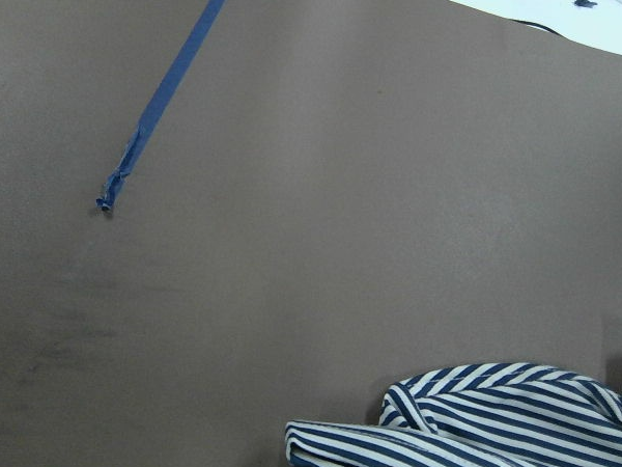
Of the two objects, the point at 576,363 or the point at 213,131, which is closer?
the point at 576,363

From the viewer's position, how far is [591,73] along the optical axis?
359 millimetres

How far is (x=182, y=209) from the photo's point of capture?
0.249 m

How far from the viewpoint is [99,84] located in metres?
0.278

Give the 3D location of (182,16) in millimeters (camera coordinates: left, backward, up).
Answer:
(83, -315, 142)

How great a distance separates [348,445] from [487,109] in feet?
0.783

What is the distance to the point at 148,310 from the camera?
0.726 ft

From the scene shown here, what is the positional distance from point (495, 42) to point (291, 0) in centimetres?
15.2

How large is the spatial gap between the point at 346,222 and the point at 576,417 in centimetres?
14.5

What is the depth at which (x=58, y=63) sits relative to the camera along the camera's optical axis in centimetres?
28.0

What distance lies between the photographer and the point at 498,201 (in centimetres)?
28.6

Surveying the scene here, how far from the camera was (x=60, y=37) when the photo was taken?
289mm

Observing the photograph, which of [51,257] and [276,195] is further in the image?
[276,195]

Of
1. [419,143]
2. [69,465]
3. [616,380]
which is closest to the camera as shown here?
[69,465]

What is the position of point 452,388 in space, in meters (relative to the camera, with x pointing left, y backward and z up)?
(-0.066, -0.224, -0.072)

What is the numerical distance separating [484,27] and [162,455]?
0.352 meters

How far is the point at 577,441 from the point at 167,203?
228 mm

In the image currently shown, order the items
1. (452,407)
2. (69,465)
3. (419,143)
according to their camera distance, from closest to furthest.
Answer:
(69,465) < (452,407) < (419,143)

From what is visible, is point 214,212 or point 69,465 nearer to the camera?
point 69,465

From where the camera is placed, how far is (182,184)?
0.256 m

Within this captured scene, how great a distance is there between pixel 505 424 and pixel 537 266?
9.2 cm

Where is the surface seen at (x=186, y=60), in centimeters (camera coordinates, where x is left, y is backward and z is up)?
(7.7, -29.7, 10.6)

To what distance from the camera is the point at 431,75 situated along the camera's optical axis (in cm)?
32.8
